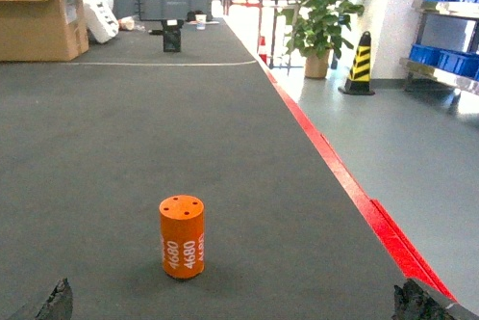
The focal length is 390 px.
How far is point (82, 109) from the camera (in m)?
0.953
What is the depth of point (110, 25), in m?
1.973
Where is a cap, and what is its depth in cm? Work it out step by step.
Location: (182, 236)
Edges: (181, 195), (181, 279)
Span in pixels = 279 - 195 = 84 px
Real span ≈ 8.7 cm
Depth = focal length · real span / span in pixels = 390 · 8.7 / 84 = 40.4 cm
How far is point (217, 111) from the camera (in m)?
0.934
